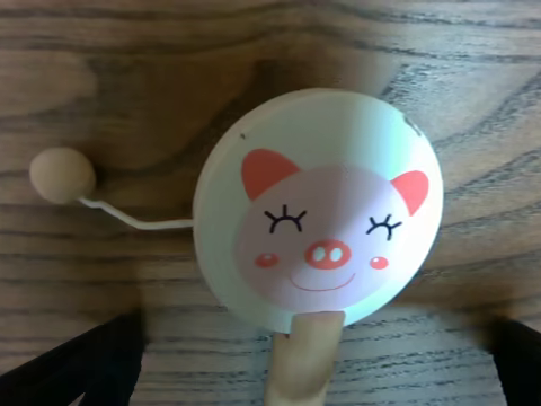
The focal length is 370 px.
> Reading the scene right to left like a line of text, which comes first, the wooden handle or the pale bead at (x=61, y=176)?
the wooden handle
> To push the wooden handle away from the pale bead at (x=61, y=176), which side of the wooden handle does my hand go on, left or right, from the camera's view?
left
